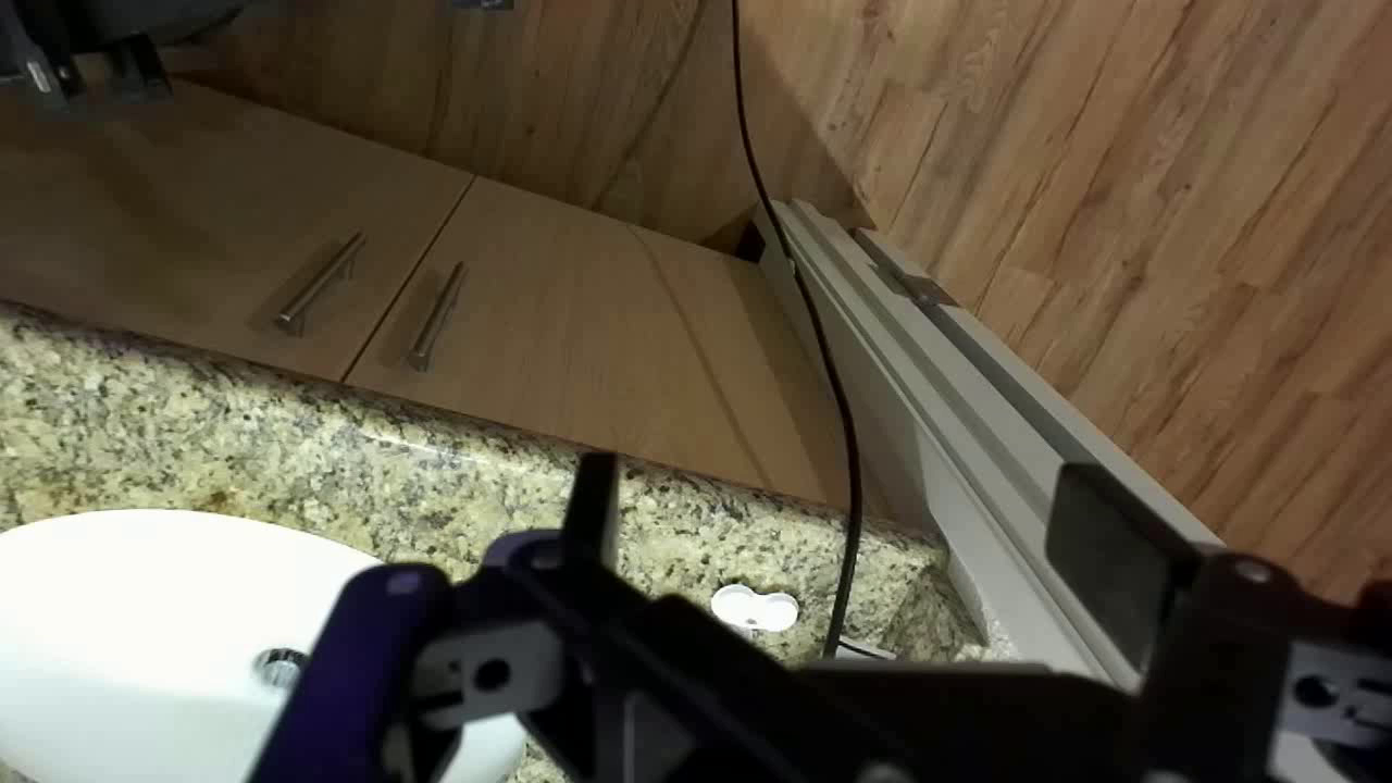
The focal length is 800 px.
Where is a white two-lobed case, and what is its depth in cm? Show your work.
Location: (755, 609)
Edges: (709, 603), (797, 621)
Size in pixels = √((797 − 709)² + (621 − 603)²) = 90 px
Physical size ≈ 6.6 cm
Distance = focal length × physical size / size in pixels = 800 × 6.6 / 90 = 58.7 cm
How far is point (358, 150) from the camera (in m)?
1.080
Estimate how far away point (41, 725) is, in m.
0.576
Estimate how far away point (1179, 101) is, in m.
1.403
